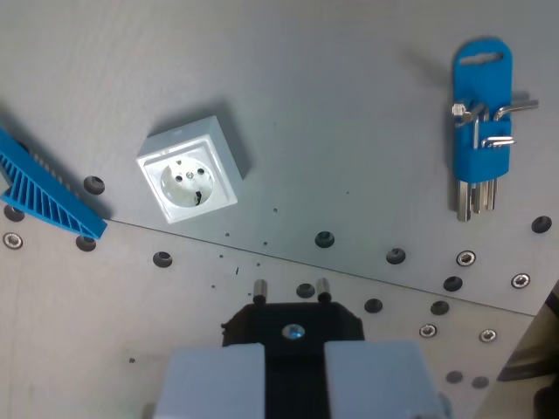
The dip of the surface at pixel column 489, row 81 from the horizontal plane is 6°.
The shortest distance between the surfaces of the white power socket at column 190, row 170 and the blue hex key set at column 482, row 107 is 16.8 cm.
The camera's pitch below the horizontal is 63°.
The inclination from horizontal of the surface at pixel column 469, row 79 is 9°.
